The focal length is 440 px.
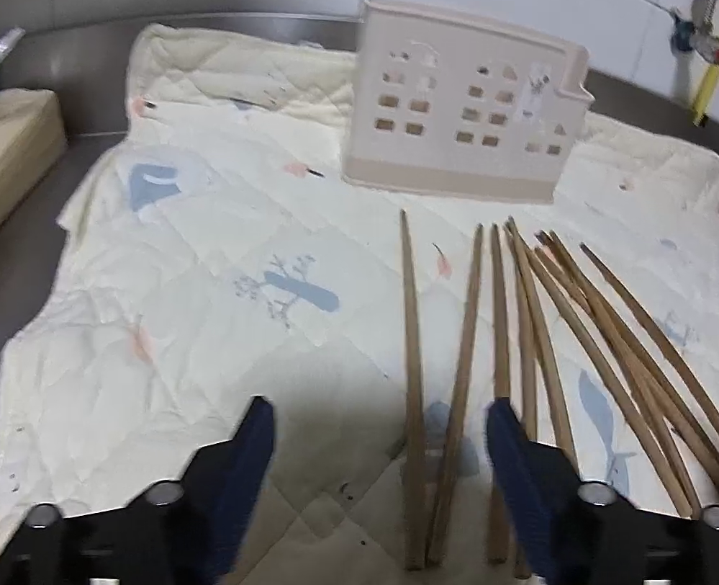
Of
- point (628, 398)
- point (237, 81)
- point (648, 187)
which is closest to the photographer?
point (628, 398)

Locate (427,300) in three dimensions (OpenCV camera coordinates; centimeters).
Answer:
(4.0, 0.4, 25.8)

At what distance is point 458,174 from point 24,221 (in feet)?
1.165

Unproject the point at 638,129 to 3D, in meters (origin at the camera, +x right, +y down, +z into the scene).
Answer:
(0.334, -0.198, 0.431)

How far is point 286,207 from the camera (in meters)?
0.305

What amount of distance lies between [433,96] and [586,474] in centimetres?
26.0

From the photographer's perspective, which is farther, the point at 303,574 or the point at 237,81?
the point at 237,81

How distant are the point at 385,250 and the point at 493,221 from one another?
103 mm

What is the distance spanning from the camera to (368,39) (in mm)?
266

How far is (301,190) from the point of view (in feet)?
1.063

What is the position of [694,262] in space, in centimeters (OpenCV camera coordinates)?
(32.6, -3.0, 34.2)

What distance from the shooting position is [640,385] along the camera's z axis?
0.716 ft

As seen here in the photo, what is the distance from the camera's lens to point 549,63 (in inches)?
10.64

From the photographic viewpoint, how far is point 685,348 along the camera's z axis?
9.93 inches

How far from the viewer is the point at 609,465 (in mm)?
184

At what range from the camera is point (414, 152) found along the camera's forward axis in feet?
1.065

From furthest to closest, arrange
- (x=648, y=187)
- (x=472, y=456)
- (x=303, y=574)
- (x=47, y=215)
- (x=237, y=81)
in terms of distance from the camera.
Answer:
(x=648, y=187), (x=237, y=81), (x=47, y=215), (x=472, y=456), (x=303, y=574)

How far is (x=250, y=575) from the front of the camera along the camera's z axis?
13.6 cm

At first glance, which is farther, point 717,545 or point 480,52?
point 480,52

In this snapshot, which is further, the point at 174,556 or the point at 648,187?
the point at 648,187

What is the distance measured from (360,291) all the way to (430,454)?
106 mm

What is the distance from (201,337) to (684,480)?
0.868ft

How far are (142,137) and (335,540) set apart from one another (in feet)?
1.153
